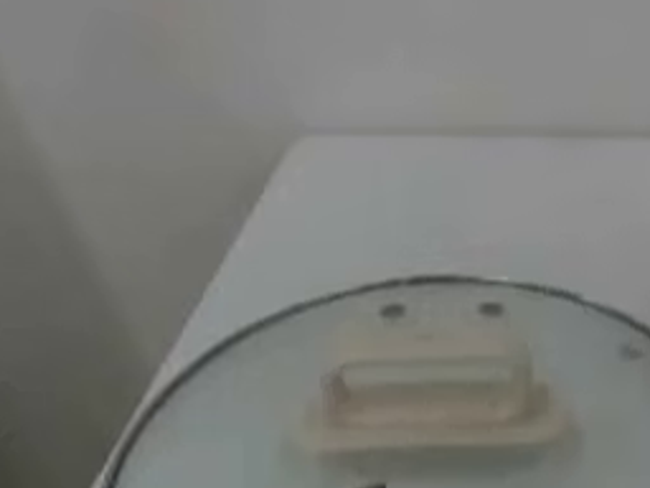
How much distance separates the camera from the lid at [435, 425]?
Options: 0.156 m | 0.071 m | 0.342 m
0.342 m
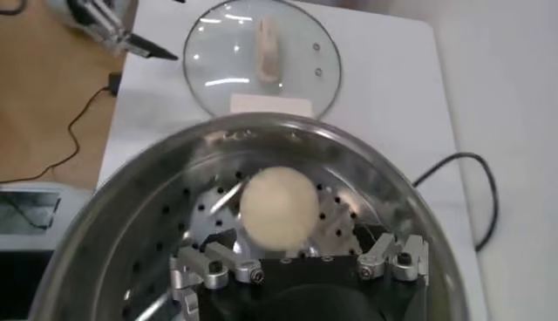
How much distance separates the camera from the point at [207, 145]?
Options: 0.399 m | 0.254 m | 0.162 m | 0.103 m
0.254 m
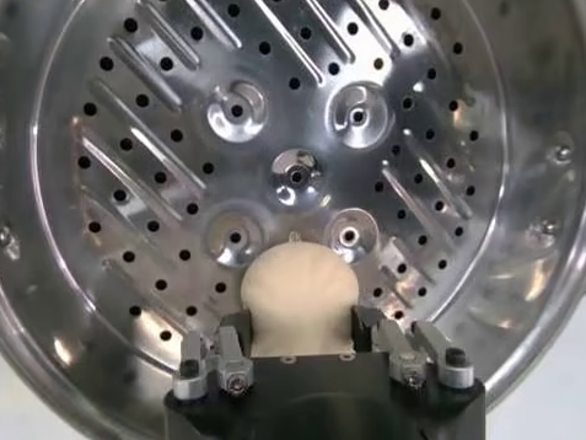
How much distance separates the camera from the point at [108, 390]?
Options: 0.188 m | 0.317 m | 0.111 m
0.188 m
